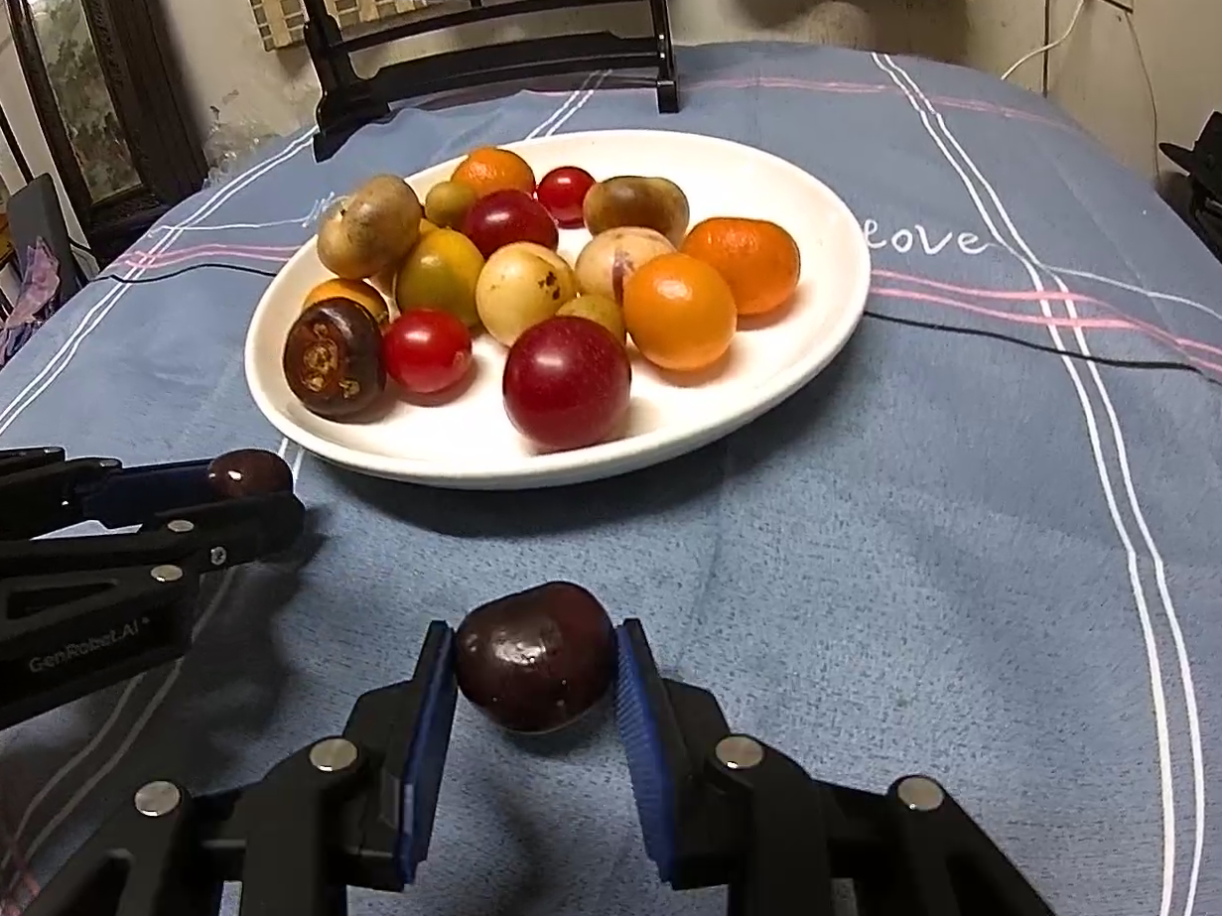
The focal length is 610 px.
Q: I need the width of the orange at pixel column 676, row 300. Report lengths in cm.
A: I'd estimate 3.6 cm.
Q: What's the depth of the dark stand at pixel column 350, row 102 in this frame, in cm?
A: The camera is 53.9 cm from the dark stand at pixel column 350, row 102.
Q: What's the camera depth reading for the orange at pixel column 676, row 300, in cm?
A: Around 18.3 cm.
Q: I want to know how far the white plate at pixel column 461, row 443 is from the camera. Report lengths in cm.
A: Depth: 20.4 cm.
